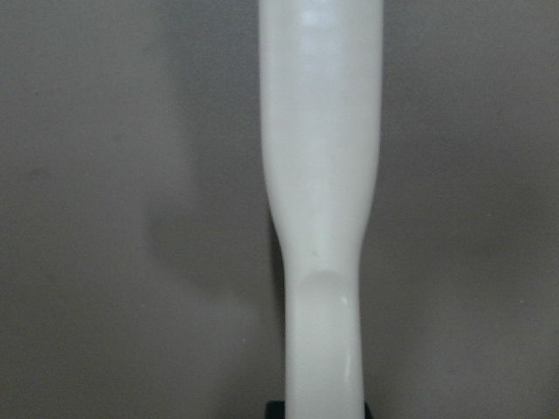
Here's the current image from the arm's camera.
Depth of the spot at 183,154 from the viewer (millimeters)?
213 mm
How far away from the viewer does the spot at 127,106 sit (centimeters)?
21.2 cm
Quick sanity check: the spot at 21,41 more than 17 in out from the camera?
No
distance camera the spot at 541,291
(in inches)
8.4 in
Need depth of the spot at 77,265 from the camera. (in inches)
8.7 in
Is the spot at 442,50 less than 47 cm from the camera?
Yes
